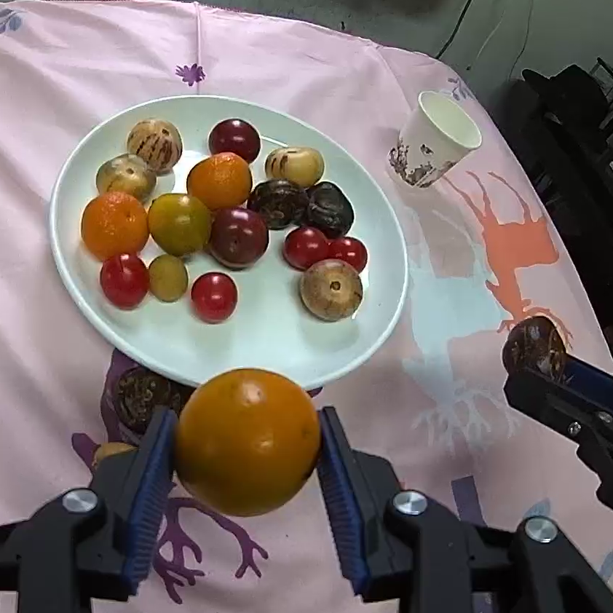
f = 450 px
- Can the hand, opened 2 cm, get around the dark fruit at [236, 240]? Format: JSON
- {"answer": false}
- What distance separates the dark fruit at [236, 240] from the camera? In centimetres, please. A rough figure will do. Format: JSON
- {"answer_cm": 29}
- Say how far the orange citrus fruit at [220, 181] is from the white plate at [273, 332]. In centimetres, please. A rough figure will do. Format: JSON
- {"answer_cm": 11}
